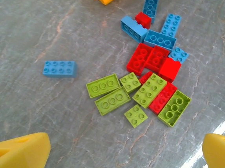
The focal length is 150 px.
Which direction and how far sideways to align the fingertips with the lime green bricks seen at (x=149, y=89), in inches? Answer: Should be 1.7 in right.
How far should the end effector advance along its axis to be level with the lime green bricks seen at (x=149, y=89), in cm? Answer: It's 18.2 cm.
